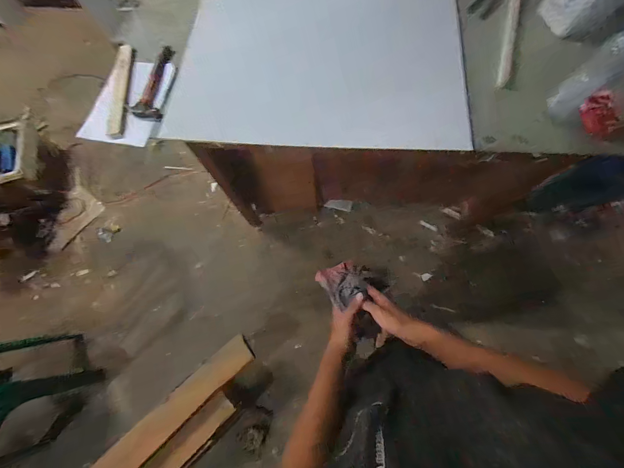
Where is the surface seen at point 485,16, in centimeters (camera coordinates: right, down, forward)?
(51.7, -64.7, 79.4)

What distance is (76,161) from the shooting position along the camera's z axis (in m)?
1.720

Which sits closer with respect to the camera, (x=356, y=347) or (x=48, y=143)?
(x=356, y=347)

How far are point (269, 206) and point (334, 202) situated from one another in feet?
1.116

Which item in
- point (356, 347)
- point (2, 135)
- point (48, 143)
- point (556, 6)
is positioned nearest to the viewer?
point (356, 347)

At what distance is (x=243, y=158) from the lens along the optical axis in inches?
51.22

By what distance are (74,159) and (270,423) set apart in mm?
1950

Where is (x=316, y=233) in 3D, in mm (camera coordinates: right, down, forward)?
(23, -3, 1448)

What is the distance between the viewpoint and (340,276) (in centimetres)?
60.0

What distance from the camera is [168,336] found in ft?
4.353

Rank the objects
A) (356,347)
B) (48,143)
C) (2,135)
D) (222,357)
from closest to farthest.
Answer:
(356,347) < (222,357) < (2,135) < (48,143)

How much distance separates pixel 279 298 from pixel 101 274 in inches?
38.06

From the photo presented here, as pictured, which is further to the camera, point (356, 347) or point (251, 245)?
point (251, 245)

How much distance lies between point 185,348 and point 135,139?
3.506ft

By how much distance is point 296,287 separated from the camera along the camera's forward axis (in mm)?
1420

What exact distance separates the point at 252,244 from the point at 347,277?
90.1cm

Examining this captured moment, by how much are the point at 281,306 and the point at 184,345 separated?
52.2 cm

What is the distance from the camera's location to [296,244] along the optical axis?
1.439 meters

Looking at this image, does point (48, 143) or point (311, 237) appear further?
point (48, 143)

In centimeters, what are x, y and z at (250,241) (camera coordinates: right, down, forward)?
(-32.0, 4.1, 140.0)

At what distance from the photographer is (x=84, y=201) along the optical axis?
5.040 ft

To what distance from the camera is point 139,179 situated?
1610 mm

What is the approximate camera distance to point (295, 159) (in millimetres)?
1374
